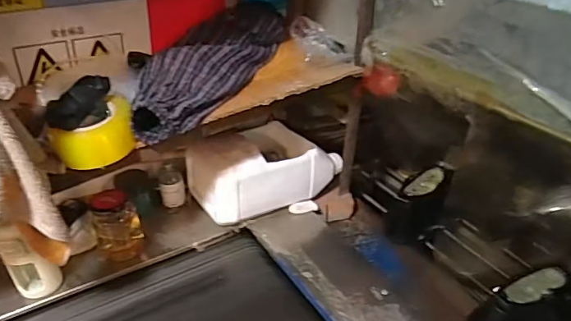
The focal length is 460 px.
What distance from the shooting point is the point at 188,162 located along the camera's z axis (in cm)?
95.5

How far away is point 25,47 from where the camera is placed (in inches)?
29.45

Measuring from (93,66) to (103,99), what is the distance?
0.665 ft

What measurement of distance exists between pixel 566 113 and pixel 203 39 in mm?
551

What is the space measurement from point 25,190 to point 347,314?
1.639ft

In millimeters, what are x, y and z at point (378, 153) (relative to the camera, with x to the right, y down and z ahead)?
(230, -14, 1250)

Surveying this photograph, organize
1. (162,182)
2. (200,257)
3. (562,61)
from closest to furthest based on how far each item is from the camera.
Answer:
(562,61), (200,257), (162,182)

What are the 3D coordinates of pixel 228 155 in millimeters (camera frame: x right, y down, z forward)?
(-112, -8, 891)

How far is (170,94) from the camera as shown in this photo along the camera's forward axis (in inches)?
26.98

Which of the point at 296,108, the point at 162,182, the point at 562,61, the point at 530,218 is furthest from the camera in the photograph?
the point at 296,108

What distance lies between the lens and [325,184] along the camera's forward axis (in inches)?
38.63

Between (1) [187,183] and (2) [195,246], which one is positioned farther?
(1) [187,183]

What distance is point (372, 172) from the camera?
126.0 centimetres

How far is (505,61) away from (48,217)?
0.597 meters

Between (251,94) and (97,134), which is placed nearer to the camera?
(97,134)

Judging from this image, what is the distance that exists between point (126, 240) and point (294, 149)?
0.423 meters

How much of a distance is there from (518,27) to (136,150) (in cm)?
50.4

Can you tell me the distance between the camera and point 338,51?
35.51 inches

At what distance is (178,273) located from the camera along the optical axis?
813 mm

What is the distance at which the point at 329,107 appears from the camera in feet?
3.487

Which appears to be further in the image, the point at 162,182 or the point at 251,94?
the point at 162,182

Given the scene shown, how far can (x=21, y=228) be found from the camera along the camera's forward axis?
563 mm

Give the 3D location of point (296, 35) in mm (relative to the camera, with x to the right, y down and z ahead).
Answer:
(14, -232, 917)
